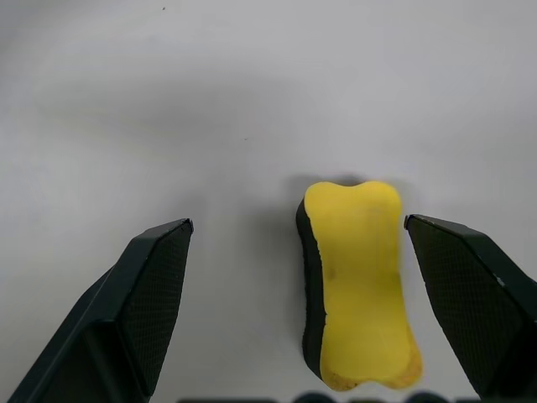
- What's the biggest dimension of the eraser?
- about 6.7 centimeters
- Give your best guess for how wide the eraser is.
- about 3.5 centimeters
